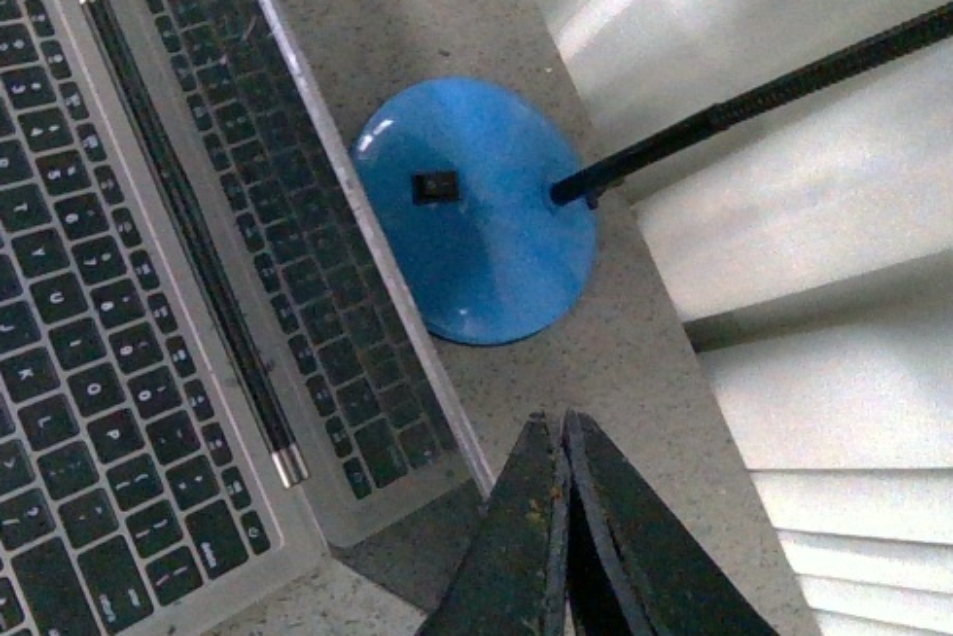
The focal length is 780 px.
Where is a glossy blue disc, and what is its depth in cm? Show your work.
Position in the image: (494, 263)
Edge pixels: (430, 80), (541, 329)
Apparent size = √((541 - 430)² + (329 - 80)²) = 273 px
Physical size ≈ 13.9 cm
Depth = focal length · physical size / apparent size = 780 · 13.9 / 273 = 39.7 cm
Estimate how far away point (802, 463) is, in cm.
40.7
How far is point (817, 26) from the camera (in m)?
0.351
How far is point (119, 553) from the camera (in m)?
0.282
